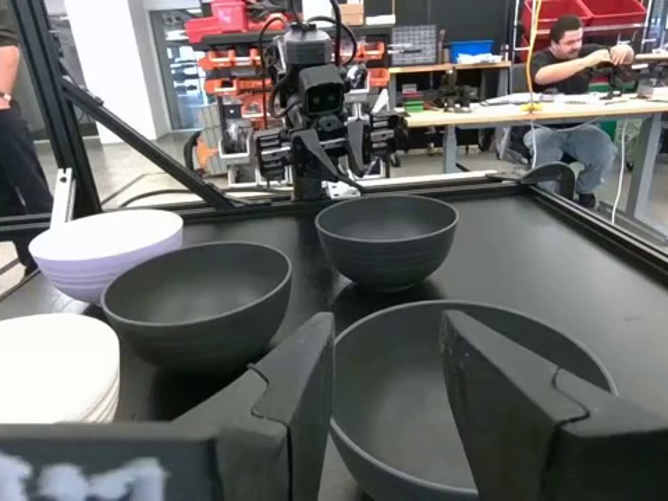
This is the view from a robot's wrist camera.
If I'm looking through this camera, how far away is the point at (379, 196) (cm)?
The depth is 53.3cm.

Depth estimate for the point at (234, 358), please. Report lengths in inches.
12.2in.

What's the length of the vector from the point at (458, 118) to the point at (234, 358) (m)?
About 2.369m apart.

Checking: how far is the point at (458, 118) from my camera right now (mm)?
2420mm, roughly.

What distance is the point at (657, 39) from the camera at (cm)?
That's 399.4cm.

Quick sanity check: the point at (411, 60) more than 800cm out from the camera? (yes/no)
No

